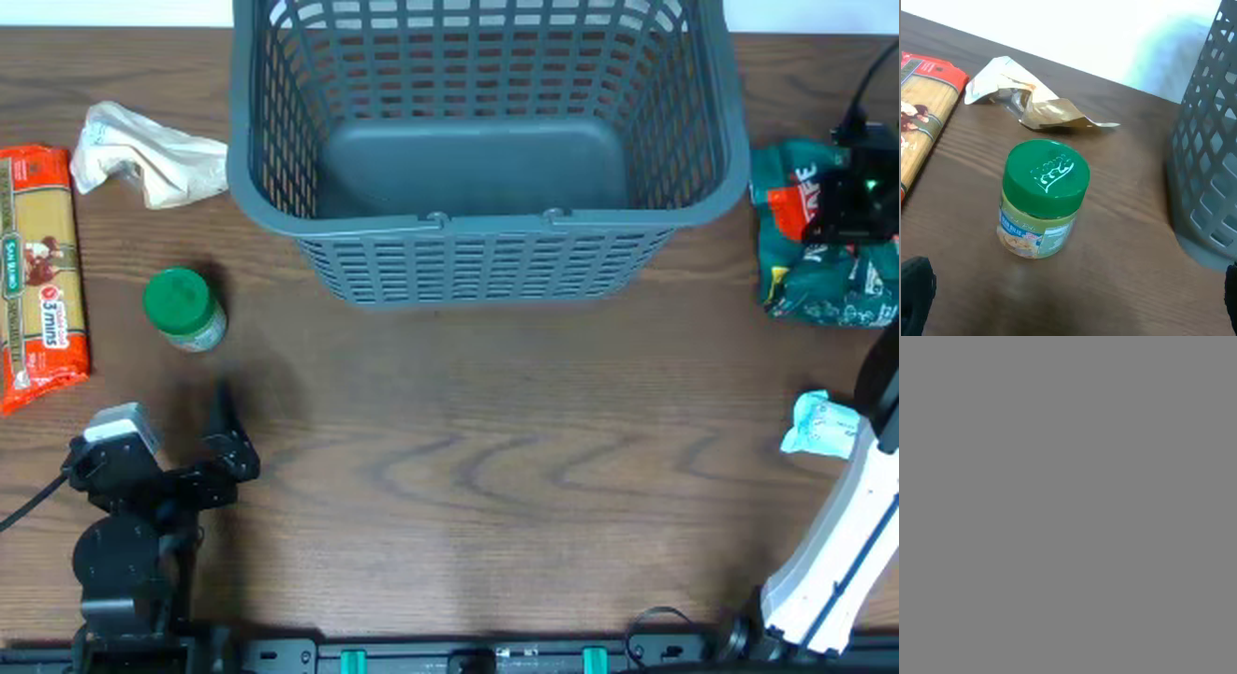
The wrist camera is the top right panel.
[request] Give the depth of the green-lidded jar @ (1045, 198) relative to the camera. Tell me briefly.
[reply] Around 21.0 cm.
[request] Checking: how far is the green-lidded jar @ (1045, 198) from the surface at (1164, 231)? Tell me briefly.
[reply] Around 17.7 cm, point to point.
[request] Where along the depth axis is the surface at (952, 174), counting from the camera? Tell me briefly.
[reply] 31.7 cm or so.
